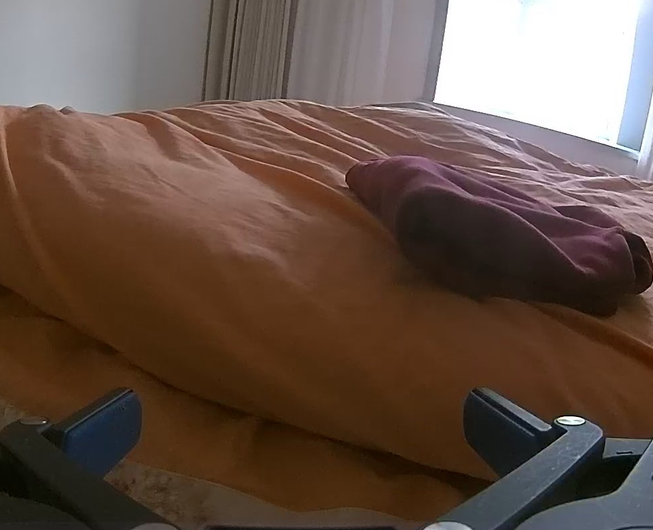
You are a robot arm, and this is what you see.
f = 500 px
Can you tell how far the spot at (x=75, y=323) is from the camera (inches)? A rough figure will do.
13 in
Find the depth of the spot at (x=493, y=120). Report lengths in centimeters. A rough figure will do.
283 cm
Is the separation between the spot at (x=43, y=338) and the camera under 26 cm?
No
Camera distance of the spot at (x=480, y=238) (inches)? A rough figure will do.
13 in
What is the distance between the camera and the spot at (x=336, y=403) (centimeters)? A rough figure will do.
28 cm
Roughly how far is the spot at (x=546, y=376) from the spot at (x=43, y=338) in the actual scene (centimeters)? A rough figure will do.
35 cm
